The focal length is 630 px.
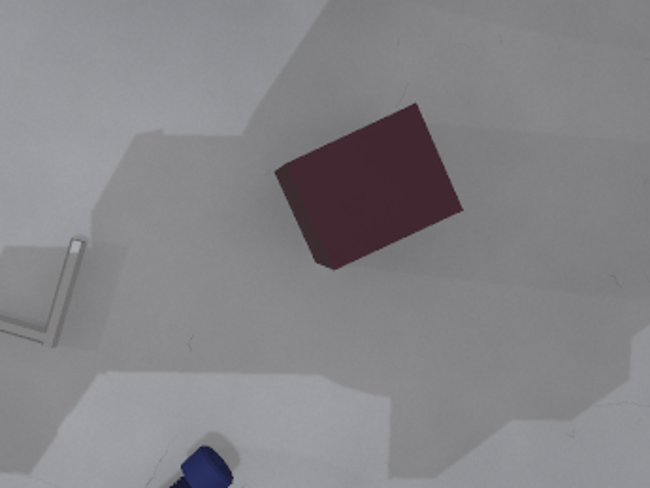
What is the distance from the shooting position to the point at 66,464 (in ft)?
0.52

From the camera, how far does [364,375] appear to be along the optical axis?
0.17m

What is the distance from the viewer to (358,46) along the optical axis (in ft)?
0.56

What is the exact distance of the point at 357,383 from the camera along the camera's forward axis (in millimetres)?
174

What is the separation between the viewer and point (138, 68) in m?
0.16

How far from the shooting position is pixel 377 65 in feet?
0.56

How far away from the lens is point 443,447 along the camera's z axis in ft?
0.59
